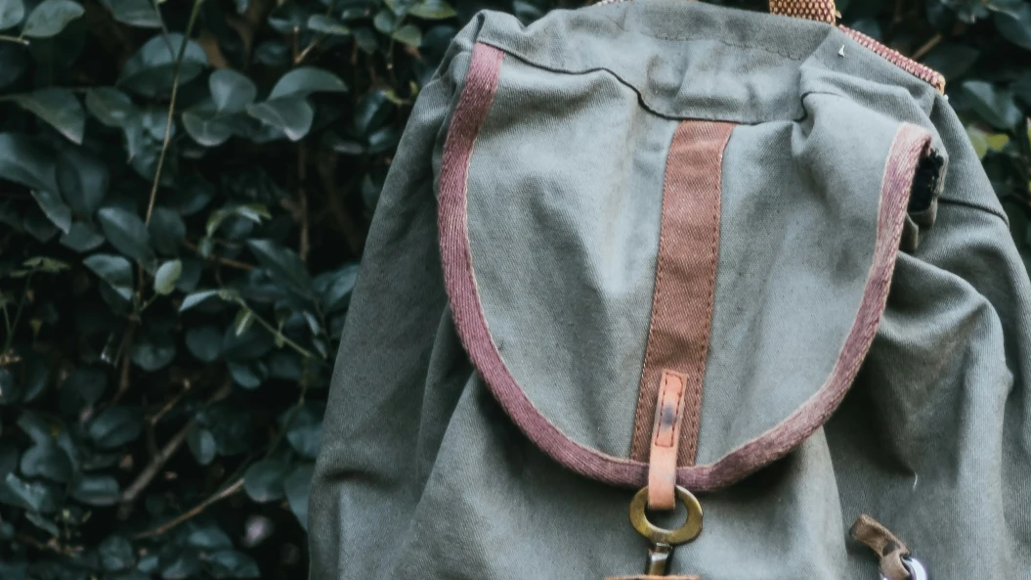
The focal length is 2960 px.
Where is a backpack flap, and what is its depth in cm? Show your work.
Pixel: (668, 239)
Edge pixels: (457, 326), (925, 128)
Size in the image = sqrt((925 - 457)^2 + (326 - 128)^2) = 508 px
Actual size: about 18.1 cm
Distance = focal length * actual size / size in the image = 2960 * 18.1 / 508 = 105.5 cm
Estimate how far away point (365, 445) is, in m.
1.112
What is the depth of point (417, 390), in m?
1.117
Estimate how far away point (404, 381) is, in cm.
111.6
